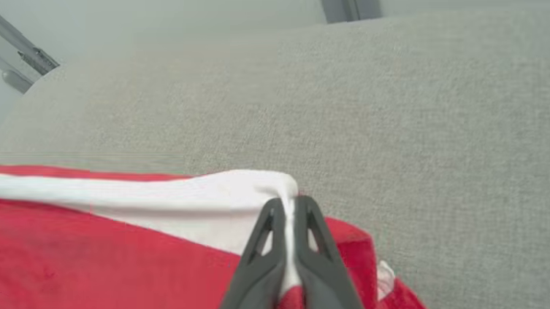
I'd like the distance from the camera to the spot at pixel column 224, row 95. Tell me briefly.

0.395 metres.

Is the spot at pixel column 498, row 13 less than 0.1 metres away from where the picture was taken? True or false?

false

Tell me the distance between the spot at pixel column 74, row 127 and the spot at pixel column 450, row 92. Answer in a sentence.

It's about 0.455 metres.

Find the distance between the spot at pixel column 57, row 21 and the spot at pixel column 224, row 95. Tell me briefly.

roughly 0.926 metres

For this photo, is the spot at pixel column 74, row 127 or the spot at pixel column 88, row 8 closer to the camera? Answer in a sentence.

The spot at pixel column 74, row 127 is nearer the lens.

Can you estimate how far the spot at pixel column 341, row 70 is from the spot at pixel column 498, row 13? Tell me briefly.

Roughly 0.146 metres.

